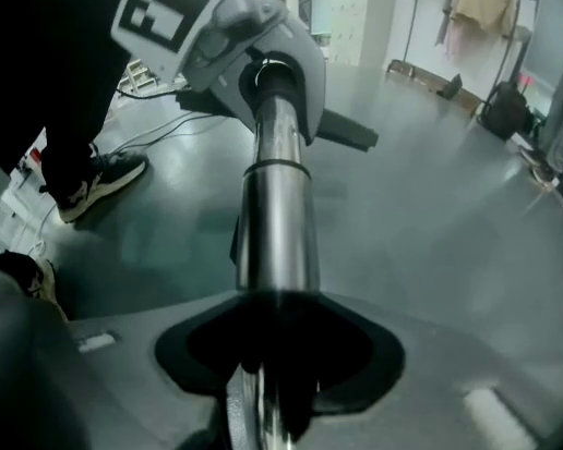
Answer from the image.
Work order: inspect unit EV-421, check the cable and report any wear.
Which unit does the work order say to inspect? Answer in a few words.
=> Unit EV-421
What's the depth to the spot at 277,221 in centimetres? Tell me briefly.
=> I'd estimate 9.2 centimeters.
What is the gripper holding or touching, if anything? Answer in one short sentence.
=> It is holding a shiny metal pole.
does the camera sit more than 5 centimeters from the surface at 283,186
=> Yes.
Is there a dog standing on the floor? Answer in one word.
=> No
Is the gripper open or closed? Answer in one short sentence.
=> The gripper is closed around a metal pole.
